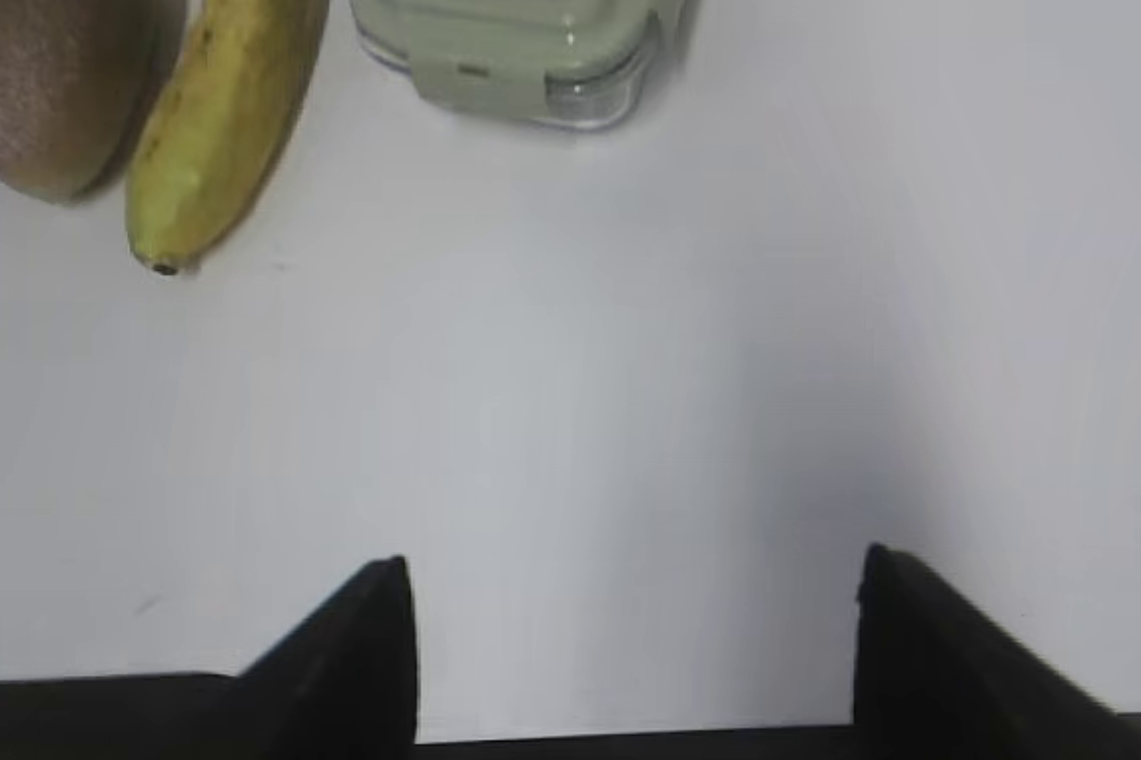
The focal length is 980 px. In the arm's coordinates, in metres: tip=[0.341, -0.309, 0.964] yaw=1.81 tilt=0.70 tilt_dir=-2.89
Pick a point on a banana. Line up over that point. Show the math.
Banana: pixel (230, 110)
Going straight down, the gripper lands at: (629, 668)
Gap right in the image ≈ -0.134 m
Gap up in the image ≈ 0.187 m
Image right, in the arm's axes = (cos(yaw), sin(yaw)) = (cos(1.81), sin(1.81)) = (-0.237, 0.972)
Image up, in the arm's axes = (-sin(yaw), cos(yaw)) = (-0.972, -0.237)
Move = gap right × image right + gap up × image up = -0.134 × (-0.237, 0.972) + 0.187 × (-0.972, -0.237) = (-0.150, -0.175) m
Target = tip + move = (0.341, -0.309) + (-0.150, -0.175) = (0.191, -0.484) m
Length of the move = √((-0.150)² + (-0.175)²) = 0.230 m
Lined up already (within 0.02 m)? 0.230 ≥ 0.02, so no
